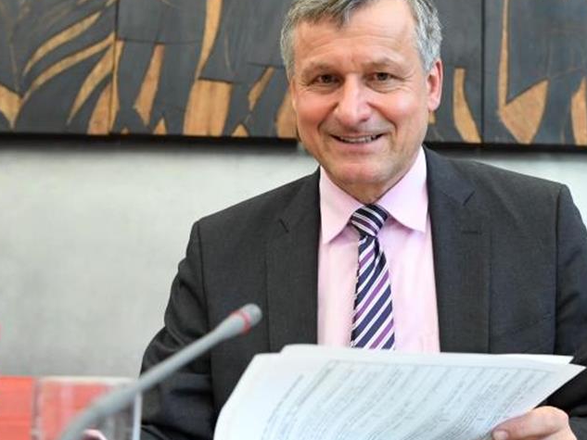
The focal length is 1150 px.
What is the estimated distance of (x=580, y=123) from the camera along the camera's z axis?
8.49ft

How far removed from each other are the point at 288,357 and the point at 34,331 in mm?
1920

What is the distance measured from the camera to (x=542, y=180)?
1.87 m

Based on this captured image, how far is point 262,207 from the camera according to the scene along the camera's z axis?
1932 millimetres

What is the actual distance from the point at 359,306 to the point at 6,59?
1327 millimetres

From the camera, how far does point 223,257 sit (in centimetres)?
187

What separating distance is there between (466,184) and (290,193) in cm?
30

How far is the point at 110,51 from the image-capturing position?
269 centimetres

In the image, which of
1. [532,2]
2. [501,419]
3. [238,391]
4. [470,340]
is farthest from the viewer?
[532,2]

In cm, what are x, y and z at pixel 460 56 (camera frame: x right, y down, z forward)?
(38, -37, 261)

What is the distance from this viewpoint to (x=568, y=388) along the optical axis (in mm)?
1641

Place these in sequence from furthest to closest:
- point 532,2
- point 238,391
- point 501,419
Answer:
point 532,2 > point 501,419 > point 238,391

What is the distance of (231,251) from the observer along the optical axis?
187 cm

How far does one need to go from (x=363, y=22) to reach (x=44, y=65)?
117 centimetres

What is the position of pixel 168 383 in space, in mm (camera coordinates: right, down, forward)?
(-181, 237, 1660)

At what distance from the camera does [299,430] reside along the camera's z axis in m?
1.00

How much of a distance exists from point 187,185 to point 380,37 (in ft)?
3.45

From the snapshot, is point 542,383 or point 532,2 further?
point 532,2

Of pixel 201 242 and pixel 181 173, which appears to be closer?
pixel 201 242

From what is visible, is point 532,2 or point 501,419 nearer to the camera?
point 501,419

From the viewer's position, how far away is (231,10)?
267 centimetres

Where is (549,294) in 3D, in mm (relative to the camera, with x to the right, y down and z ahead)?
(390, 113, 1731)

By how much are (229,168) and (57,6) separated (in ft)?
1.80
